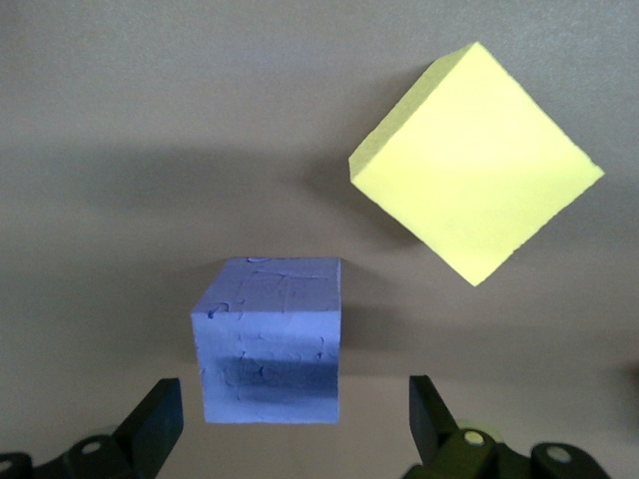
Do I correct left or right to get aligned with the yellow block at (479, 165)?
That's right.
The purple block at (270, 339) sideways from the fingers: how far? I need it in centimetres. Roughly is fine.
Something like 1 cm left.
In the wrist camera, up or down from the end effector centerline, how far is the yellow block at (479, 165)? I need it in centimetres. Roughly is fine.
9 cm up in the tool frame.
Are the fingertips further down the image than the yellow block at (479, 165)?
Yes.
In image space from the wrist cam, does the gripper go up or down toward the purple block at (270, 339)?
Go up.
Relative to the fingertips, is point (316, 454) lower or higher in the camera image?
In the camera image, point (316, 454) appears lower than the fingertips.
